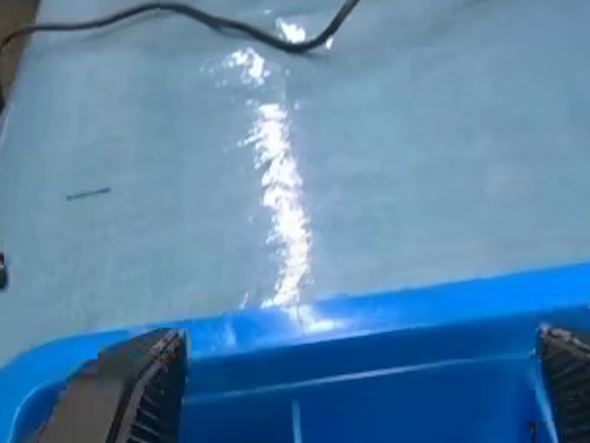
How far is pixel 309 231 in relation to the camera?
0.931 feet

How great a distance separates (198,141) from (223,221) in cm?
5.4

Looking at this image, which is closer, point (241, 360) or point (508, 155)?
point (241, 360)

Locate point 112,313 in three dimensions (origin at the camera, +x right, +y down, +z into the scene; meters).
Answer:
(-0.064, 0.032, 0.266)

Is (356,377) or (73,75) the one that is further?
(73,75)

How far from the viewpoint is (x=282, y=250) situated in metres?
0.278

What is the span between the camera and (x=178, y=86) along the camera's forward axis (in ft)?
1.206

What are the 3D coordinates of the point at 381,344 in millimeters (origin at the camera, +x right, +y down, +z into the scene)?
(19, 27, 166)

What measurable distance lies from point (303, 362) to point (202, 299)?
0.104 metres

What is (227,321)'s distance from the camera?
17.2 centimetres

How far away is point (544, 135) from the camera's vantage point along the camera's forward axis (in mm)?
304

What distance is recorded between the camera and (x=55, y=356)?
17.8 cm

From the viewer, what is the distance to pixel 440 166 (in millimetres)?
299

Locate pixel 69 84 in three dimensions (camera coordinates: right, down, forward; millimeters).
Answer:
(-112, -68, 383)

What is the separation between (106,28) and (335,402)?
30.9cm

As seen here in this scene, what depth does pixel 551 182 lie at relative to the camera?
28.4 cm

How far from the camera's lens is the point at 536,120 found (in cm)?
31.2

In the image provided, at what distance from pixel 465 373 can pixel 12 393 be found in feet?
0.335

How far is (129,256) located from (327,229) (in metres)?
0.074

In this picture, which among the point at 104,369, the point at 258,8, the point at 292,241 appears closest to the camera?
the point at 104,369

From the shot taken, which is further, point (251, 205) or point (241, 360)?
point (251, 205)

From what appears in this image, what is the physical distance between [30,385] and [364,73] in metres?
0.229

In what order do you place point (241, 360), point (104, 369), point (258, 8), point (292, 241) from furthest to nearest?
point (258, 8) → point (292, 241) → point (241, 360) → point (104, 369)
